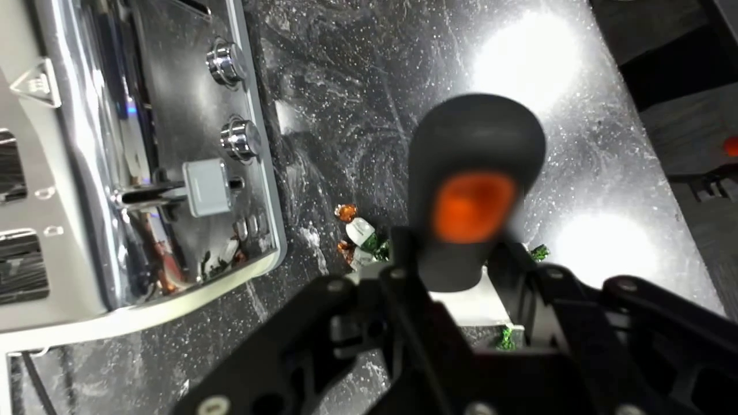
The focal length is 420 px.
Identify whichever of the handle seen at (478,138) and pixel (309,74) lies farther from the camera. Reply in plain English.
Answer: Comparing pixel (309,74) and the handle seen at (478,138), the more distant object is pixel (309,74).
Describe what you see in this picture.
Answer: A black gripper is over a glossy grey speckled counter, with a blurry black object with an orange spot in front of it, some shiny green and orange wrapped items beneath, and a silver toaster on the left.
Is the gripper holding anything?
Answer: It seems to be holding a blurry black object with a rounded end and an orange spot.
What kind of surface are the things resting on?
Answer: They are on a shiny, dark grey speckled countertop with a marbled pattern.
